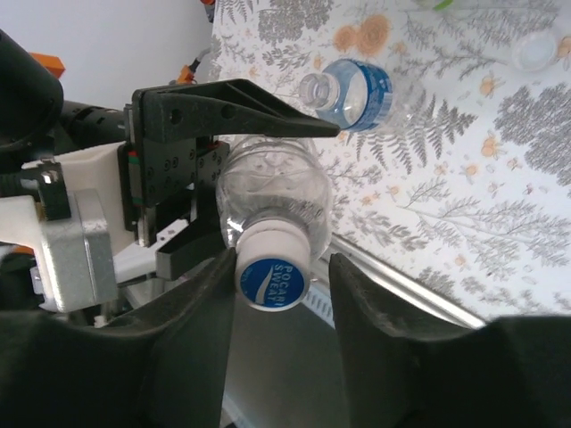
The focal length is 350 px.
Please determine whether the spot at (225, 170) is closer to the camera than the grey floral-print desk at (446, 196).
yes

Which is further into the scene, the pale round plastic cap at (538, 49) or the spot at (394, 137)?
the spot at (394, 137)

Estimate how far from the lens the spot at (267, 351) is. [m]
0.641 m

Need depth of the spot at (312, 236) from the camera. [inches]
6.2 in

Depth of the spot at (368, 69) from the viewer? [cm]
31.2 cm

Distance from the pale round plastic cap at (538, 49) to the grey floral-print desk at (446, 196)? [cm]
15.3 cm

